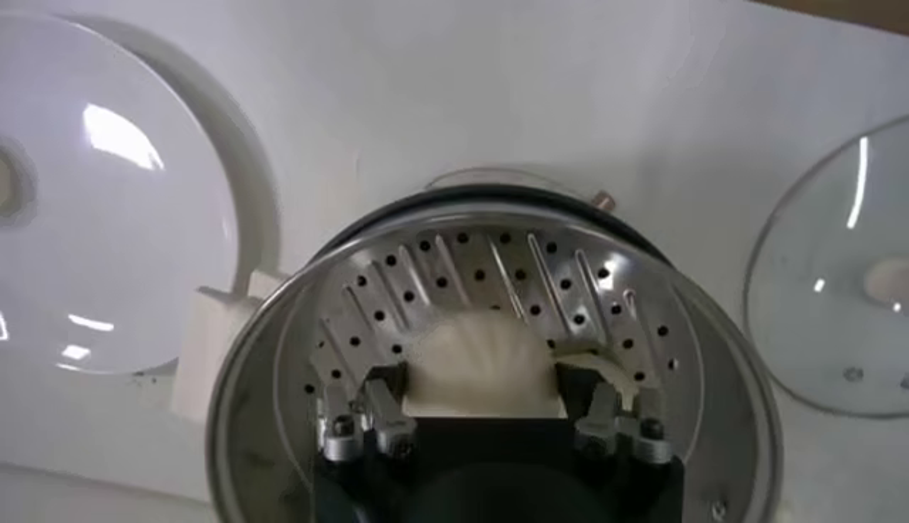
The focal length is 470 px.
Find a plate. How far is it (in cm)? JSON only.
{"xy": [98, 213], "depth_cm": 42.8}
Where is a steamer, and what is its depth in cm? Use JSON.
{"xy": [469, 279], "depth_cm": 28.5}
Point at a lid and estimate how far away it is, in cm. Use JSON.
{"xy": [837, 286], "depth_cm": 41.5}
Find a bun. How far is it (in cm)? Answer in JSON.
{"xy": [476, 367], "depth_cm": 22.8}
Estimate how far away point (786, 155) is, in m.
0.393
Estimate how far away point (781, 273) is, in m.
0.416
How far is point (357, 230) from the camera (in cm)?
21.4
